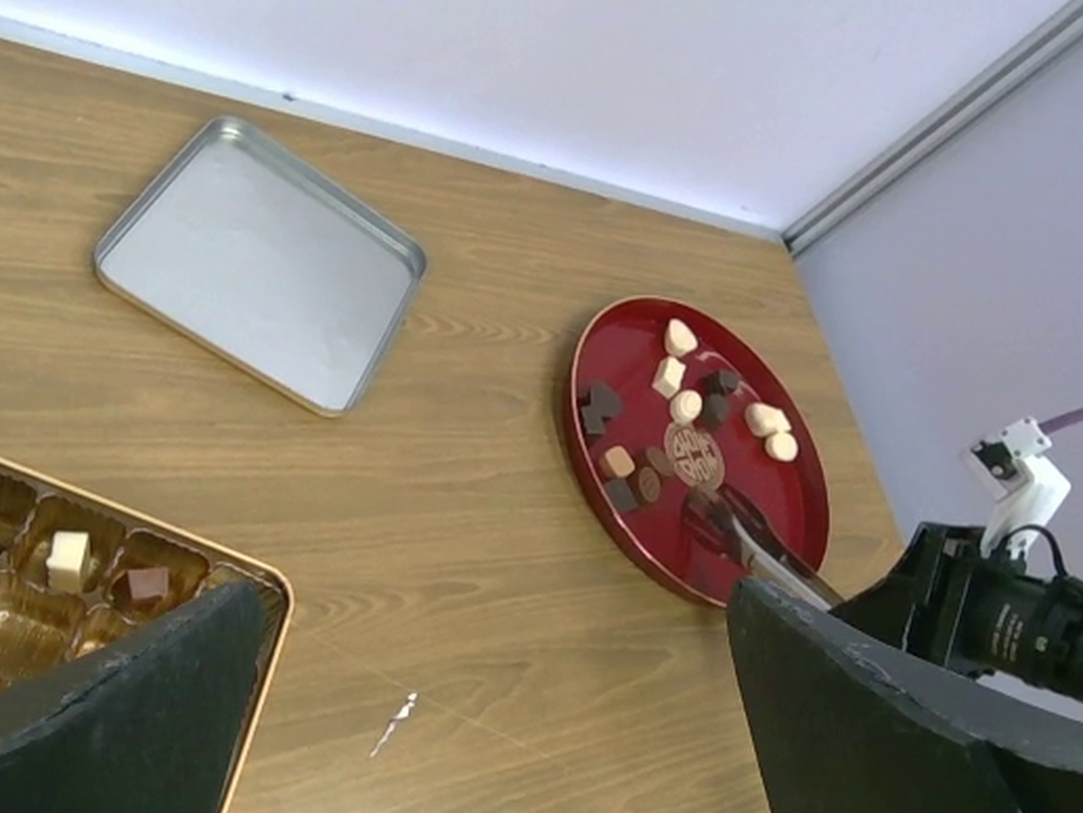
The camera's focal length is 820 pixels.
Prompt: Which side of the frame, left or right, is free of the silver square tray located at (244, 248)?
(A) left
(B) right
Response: B

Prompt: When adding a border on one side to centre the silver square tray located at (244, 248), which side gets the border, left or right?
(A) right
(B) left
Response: B

